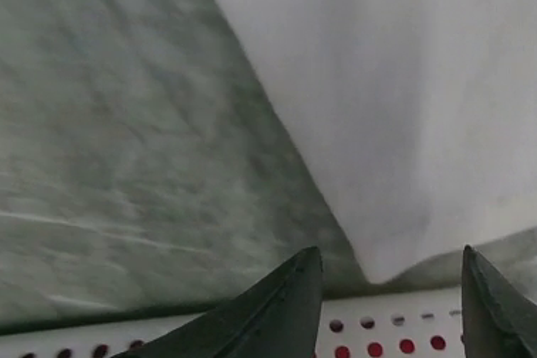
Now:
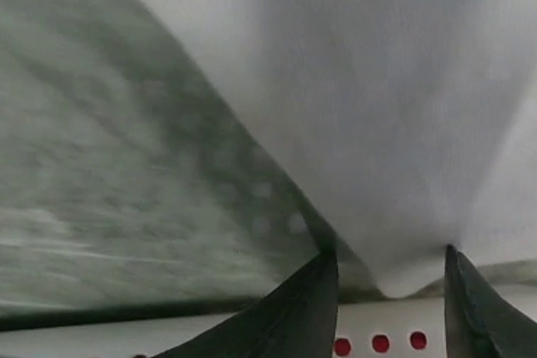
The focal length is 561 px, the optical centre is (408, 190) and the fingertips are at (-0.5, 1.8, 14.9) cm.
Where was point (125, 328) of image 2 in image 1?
[141, 325]
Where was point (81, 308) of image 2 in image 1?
[120, 309]
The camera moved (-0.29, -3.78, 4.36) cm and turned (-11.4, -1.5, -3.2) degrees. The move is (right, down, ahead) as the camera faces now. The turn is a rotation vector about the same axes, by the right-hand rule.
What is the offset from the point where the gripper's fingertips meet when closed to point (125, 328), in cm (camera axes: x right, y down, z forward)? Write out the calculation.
Same point in image 1: (141, 325)
Lens distortion: small
Without the rotation = (141, 325) rotated by (11.4, 1.5, 3.2) degrees = (161, 196)
Shift in y = 196 - 328 = -132 px
Pixels from centre = 196 - 190 = 6 px
Depth = (focal length · move down - pixels from centre · move ahead) / shift = (561 · (-3.78) - 6 · 4.36) / (-132) = (-2120.58 - 26.16) / (-132) = -2146.74 / (-132) = 16.3 cm
Right of the camera = (x - centre x) · depth / focal length = (125 - 408) · 16.3 / 561 = -8.2 cm
Down from the camera = (y - centre y) · depth / focal length = (328 - 190) · 16.3 / 561 = 4.0 cm
Offset = (right, down, depth) - fingertips = (-8.2, 4.0, 16.3) - (-0.5, 1.8, 14.9) = (-7.7, 2.2, 1.4) cm
If I closed now, would that point be between the fingertips? no
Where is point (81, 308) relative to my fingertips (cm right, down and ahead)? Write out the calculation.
Same point in image 1: (120, 309)
Lens distortion: small
Without the rotation = (120, 309) rotated by (11.4, 1.5, 3.2) degrees = (141, 180)
Shift in y = 180 - 308 = -128 px
Pixels from centre = 180 - 190 = -10 px
Depth = (focal length · move down - pixels from centre · move ahead) / shift = (561 · (-3.78) - (-10) · 4.36) / (-128) = (-2120.58 - (-43.6)) / (-128) = -2076.98 / (-128) = 16.2 cm
Right of the camera ≈ -9.6 cm
Down from the camera ≈ 3.5 cm
Offset = (right, down, depth) - fingertips = (-9.6, 3.5, 16.2) - (-0.5, 1.8, 14.9) = (-9.1, 1.7, 1.3) cm
If I closed now, would that point be between the fingertips? no
